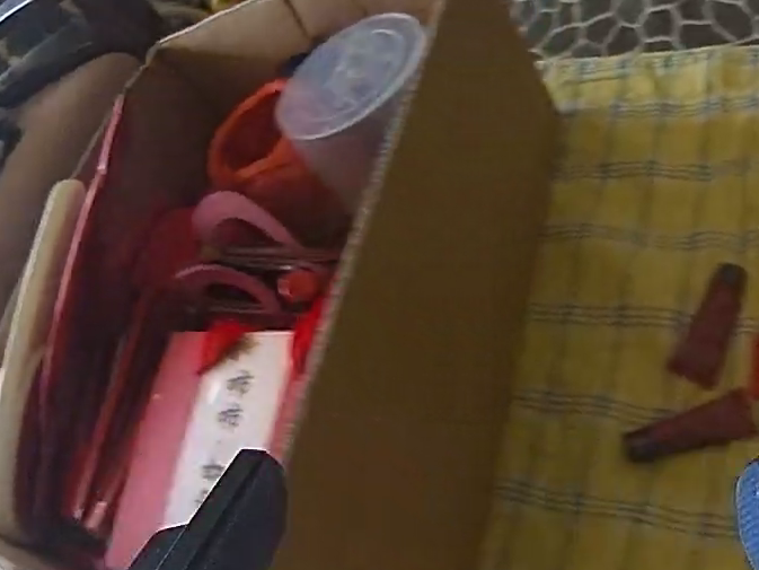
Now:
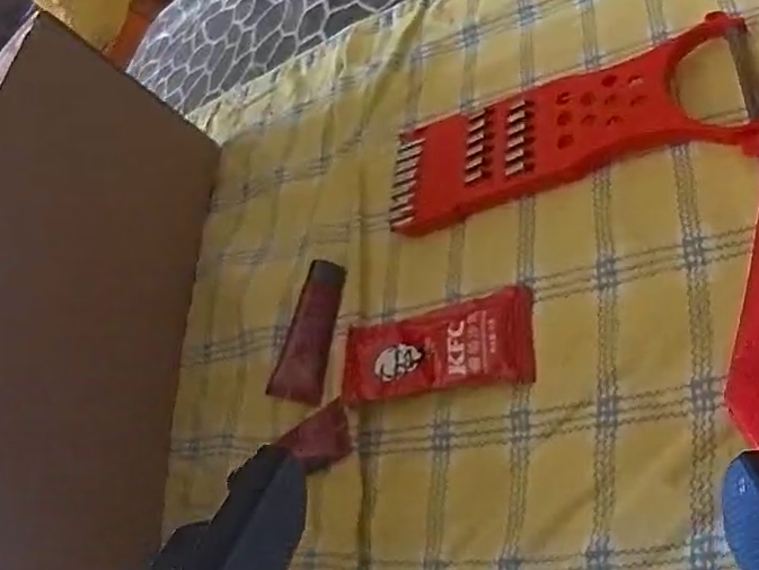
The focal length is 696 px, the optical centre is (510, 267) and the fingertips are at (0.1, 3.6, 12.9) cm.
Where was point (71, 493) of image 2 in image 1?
[452, 428]
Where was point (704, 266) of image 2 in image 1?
out of view
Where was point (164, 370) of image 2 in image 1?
[517, 320]
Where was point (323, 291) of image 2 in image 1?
[732, 293]
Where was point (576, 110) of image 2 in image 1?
out of view
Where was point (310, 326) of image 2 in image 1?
[720, 320]
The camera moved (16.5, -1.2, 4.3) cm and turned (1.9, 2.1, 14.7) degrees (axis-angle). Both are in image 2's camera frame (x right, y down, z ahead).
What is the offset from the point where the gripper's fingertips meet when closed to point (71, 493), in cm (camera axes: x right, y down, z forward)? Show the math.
Match in image 1: (452, 428)
Lens distortion: too large to triangulate
Estimated depth ≈ 23.2 cm
Right of the camera ≈ -18.0 cm
Down from the camera ≈ 9.3 cm
Offset = (right, down, depth) - fingertips = (-18.0, 9.3, 23.2) - (0.1, 3.6, 12.9) = (-18.1, 5.7, 10.3) cm
Between the fingers? no
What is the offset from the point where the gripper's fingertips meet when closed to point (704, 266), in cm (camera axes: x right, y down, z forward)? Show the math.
Match in image 1: out of view, so can't triangulate
Estimated depth ≈ 20.5 cm
Right of the camera ≈ 5.9 cm
Down from the camera ≈ 0.0 cm
Offset = (right, down, depth) - fingertips = (5.9, 0.0, 20.5) - (0.1, 3.6, 12.9) = (5.8, -3.6, 7.6) cm
Between the fingers? no
